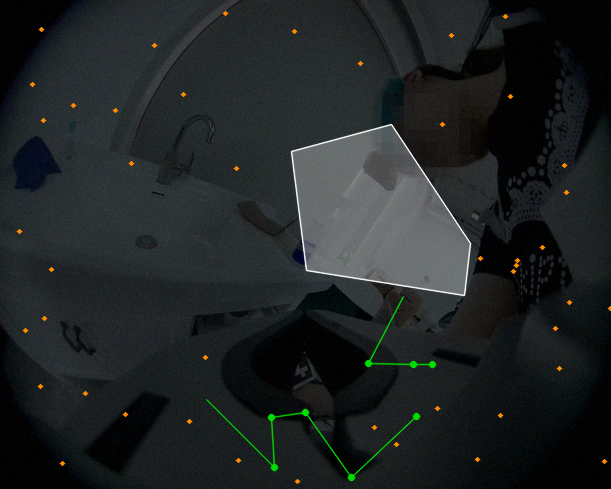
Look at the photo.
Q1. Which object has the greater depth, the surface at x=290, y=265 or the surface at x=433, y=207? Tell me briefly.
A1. It would be the surface at x=433, y=207.

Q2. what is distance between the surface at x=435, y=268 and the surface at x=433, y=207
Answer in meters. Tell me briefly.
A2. 1.6 meters or so.

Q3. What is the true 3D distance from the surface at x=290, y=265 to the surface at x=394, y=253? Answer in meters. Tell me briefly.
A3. Roughly 3.9 meters in a straight line.

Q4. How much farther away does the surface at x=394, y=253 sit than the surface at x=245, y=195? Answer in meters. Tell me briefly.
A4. 2.7 meters more distance.

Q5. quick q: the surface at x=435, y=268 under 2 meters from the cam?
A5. no

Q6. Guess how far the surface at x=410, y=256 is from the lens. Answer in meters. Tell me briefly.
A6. Roughly 3.3 meters from the viewpoint.

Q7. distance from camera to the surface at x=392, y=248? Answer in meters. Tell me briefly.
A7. I'd estimate 3.1 meters.

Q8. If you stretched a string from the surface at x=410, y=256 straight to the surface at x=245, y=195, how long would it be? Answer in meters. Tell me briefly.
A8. About 4.0 meters, straight-line.

